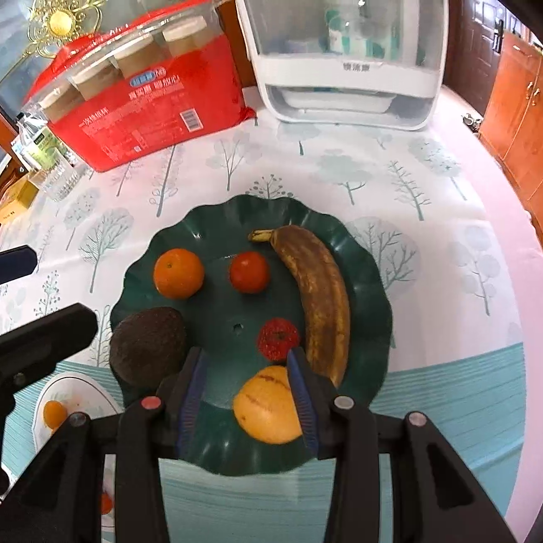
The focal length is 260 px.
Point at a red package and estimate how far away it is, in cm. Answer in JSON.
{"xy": [148, 85], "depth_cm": 23.3}
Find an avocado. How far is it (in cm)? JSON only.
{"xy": [148, 343], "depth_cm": 17.0}
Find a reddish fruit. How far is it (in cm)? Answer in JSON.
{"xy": [278, 336], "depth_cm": 17.7}
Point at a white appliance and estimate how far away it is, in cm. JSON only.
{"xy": [332, 78], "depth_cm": 21.2}
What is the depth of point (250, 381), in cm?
15.7
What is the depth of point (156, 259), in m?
0.242
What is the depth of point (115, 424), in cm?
6.8
